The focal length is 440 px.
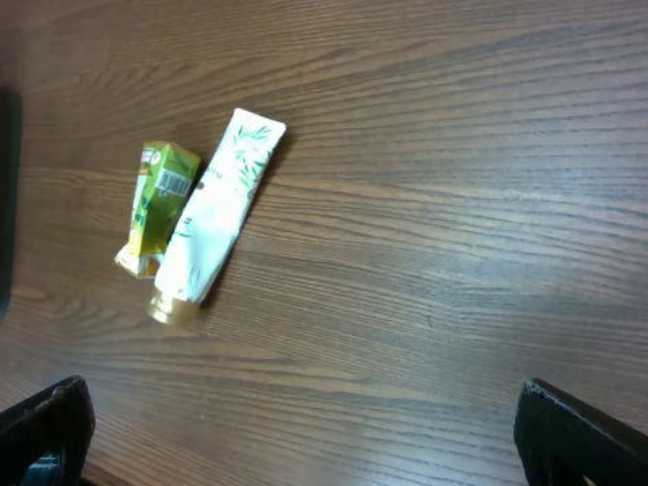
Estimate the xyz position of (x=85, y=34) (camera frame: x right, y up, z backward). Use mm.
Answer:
(-310, 272, -548)

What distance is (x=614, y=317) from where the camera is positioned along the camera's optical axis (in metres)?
0.301

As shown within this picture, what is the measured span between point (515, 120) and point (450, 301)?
0.475ft

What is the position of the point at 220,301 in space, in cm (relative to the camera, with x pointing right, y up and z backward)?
(-10.4, -5.9, -43.5)

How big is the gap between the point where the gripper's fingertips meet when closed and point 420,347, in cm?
27.4

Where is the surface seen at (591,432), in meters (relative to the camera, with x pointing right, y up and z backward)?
(0.043, -0.031, -0.073)

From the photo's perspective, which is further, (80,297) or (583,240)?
(80,297)

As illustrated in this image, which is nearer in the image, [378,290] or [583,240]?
[583,240]

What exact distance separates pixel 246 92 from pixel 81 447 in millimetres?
399

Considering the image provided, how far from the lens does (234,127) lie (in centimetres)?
41.0

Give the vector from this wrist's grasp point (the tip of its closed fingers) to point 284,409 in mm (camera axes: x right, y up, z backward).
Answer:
(-31, -118, -304)

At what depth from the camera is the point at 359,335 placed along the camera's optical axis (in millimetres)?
373

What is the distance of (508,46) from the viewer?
0.338 metres

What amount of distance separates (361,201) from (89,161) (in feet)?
1.191

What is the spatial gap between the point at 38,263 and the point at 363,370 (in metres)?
0.462

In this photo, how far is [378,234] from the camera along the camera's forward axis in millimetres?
372

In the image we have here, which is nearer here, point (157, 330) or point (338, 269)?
point (338, 269)

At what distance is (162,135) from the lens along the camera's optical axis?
0.480 metres

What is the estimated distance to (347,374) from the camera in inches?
14.80

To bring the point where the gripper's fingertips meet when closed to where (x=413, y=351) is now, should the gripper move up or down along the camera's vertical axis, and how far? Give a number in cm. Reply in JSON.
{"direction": "down", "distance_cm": 5.2}

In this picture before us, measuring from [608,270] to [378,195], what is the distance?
0.172 metres

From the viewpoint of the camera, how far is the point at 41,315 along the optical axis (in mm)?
551

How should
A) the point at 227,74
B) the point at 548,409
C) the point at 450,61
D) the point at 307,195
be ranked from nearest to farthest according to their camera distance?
the point at 548,409
the point at 450,61
the point at 307,195
the point at 227,74

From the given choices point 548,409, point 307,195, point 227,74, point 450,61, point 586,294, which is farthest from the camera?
point 227,74

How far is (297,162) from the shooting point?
16.05 inches

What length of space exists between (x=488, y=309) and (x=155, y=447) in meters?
0.369

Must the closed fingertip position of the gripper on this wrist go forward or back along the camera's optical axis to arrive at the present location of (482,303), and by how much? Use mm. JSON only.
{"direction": "forward", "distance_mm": 241}
